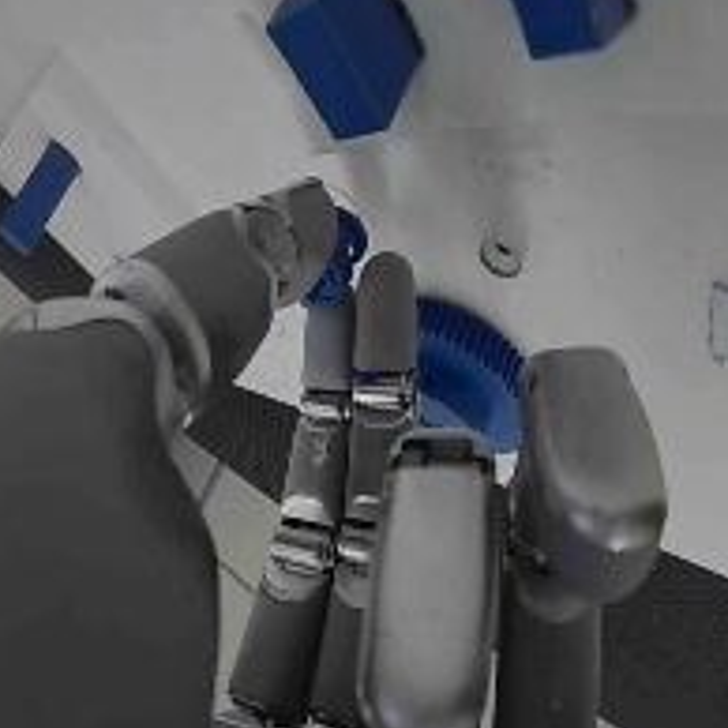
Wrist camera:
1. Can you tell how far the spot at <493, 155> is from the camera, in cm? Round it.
~10 centimeters
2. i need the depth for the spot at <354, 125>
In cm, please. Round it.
~8 centimeters
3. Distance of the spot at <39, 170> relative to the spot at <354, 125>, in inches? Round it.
~6 inches
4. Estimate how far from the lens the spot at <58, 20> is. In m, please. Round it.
~0.13 meters
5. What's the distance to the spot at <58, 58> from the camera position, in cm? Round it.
~14 centimeters
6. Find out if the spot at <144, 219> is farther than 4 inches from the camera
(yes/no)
yes
